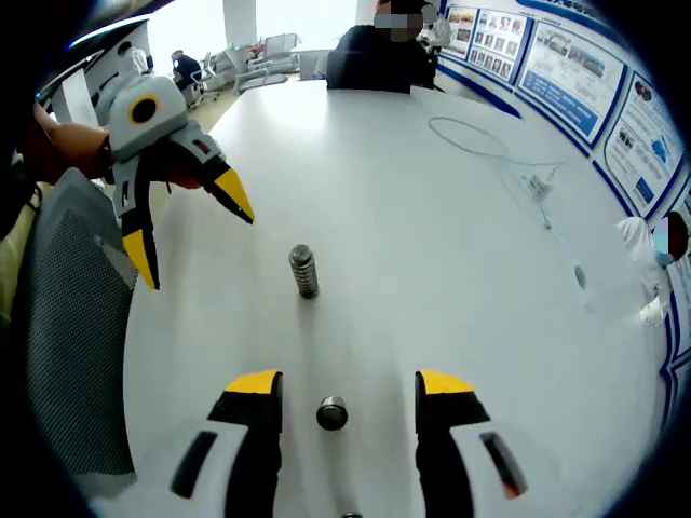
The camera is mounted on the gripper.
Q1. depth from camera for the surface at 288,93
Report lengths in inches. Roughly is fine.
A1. 17 in

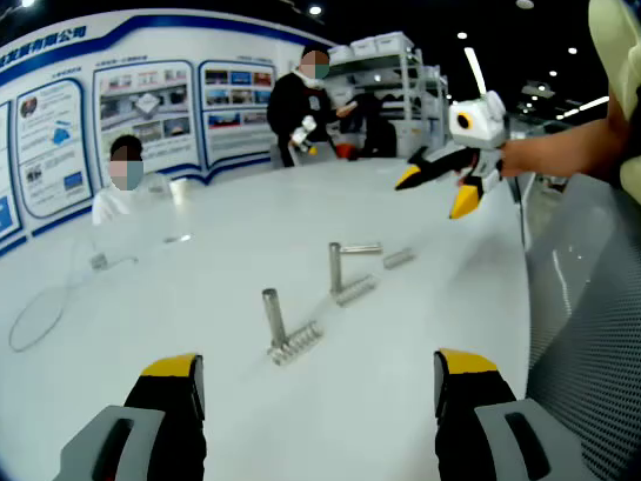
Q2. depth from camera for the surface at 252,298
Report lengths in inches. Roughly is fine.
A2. 11 in

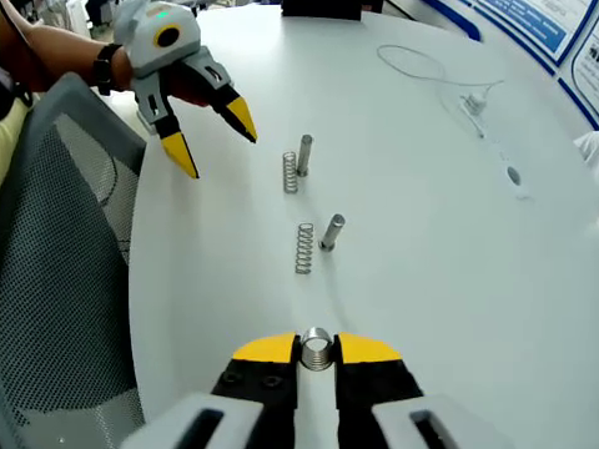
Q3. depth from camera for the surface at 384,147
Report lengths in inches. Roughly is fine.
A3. 14 in

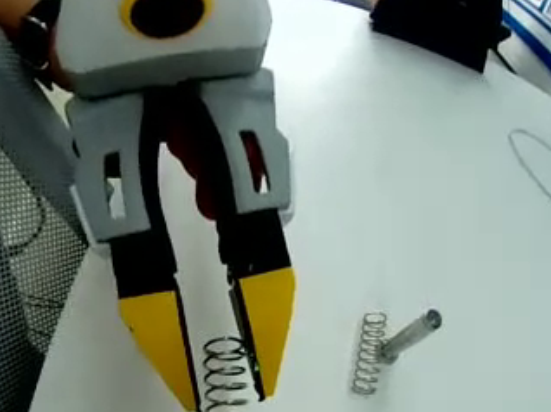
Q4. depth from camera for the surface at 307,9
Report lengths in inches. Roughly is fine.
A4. 23 in

